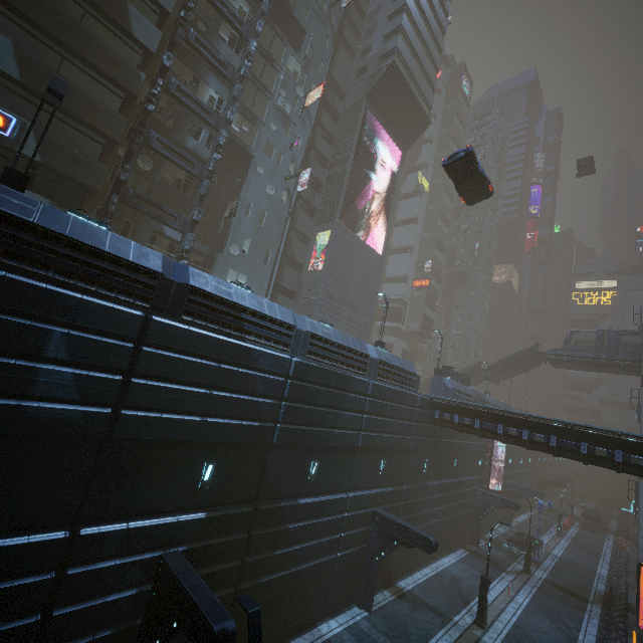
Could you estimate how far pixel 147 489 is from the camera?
32.4 ft

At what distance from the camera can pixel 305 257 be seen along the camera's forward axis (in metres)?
33.4

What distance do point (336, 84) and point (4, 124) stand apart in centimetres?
3284

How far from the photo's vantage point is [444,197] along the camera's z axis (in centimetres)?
6397

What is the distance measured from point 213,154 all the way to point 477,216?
6871 centimetres

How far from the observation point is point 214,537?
454 inches

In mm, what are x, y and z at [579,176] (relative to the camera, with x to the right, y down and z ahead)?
(37373, -21054, 46625)

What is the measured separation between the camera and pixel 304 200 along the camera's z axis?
33438 millimetres

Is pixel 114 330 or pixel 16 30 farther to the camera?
pixel 16 30

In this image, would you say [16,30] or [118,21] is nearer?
[16,30]

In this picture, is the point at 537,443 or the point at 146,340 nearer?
the point at 146,340

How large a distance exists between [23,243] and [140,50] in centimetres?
1700

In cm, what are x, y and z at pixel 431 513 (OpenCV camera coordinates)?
(815, 1426, 2383)

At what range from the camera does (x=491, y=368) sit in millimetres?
44219

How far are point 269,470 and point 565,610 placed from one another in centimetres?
2478

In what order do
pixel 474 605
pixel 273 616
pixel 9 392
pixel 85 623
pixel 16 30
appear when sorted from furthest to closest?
pixel 474 605 → pixel 16 30 → pixel 273 616 → pixel 85 623 → pixel 9 392

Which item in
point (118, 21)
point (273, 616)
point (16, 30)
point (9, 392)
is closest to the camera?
point (9, 392)

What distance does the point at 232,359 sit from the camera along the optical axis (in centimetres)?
1167

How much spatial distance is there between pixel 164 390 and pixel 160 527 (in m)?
4.28

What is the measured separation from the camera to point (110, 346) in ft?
29.3

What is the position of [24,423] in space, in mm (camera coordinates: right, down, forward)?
(-7106, 2441, 7695)

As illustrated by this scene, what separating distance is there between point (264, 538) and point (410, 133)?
43.9 m

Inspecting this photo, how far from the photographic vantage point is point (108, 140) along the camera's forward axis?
17141 millimetres
